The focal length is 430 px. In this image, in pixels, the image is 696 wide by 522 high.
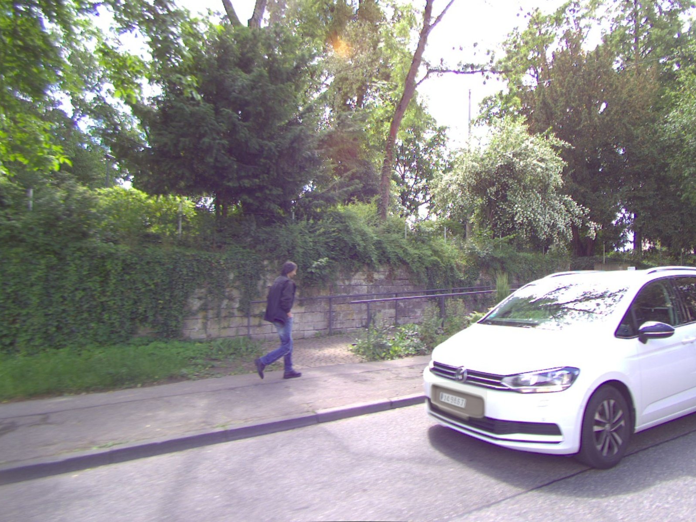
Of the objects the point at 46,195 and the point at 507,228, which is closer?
the point at 46,195

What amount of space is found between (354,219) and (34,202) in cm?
631

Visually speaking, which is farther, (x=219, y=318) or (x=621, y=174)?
(x=621, y=174)

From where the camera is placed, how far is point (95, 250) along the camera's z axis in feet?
24.9

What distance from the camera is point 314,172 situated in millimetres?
10729

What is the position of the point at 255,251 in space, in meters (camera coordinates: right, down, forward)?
(-1.96, -0.20, 9.17)

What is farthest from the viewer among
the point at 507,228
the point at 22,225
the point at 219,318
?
the point at 507,228

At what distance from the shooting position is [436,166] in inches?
588

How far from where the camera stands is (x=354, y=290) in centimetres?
1047

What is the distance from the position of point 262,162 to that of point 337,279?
3195mm

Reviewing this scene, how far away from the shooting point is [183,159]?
8232 millimetres

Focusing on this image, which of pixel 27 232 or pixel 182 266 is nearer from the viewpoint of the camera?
pixel 27 232

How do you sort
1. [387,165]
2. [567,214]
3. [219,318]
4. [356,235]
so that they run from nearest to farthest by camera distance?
[219,318] → [356,235] → [387,165] → [567,214]

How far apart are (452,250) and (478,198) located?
3.33m

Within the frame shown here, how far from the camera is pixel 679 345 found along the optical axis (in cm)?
409

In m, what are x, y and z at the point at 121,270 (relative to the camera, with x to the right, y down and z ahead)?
(-4.05, 0.17, 7.80)

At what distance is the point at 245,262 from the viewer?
901cm

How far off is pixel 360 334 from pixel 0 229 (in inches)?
244

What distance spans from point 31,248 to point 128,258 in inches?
55.5

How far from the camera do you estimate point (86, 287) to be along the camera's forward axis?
7483 millimetres

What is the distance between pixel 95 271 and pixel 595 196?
16731 mm

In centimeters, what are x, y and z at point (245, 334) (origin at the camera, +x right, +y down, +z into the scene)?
(-206, 143, 877)

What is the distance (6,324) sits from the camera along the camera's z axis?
6.91 meters
